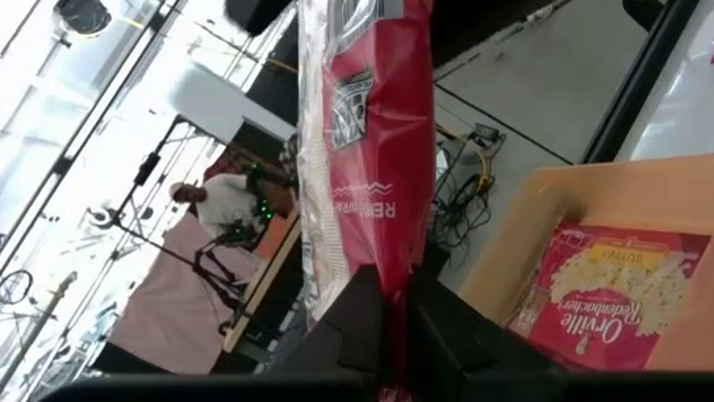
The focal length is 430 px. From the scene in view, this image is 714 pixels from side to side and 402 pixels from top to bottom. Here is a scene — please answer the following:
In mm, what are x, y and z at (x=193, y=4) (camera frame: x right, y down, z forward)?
(-1308, -1574, 3419)

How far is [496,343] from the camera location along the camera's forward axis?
0.063m

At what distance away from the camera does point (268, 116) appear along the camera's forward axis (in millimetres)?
3189

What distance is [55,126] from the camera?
3.335 m

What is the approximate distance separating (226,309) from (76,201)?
60.91 inches

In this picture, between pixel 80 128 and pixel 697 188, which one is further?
pixel 80 128

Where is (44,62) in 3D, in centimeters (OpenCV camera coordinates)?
(-235.7, -104.4, 318.8)

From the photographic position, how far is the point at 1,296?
3.461 metres

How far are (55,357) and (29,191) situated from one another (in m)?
1.436

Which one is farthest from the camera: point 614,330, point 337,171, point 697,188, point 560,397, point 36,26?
point 36,26

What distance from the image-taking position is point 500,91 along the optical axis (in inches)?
133.43

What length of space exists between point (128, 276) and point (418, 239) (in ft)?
13.265

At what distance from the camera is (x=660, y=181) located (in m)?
0.252

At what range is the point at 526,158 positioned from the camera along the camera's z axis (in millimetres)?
2447

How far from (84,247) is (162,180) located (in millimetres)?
893

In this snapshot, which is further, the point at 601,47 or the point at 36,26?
the point at 36,26

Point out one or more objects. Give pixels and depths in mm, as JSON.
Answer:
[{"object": "basket", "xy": [550, 205], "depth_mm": 378}]

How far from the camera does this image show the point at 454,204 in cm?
284.3
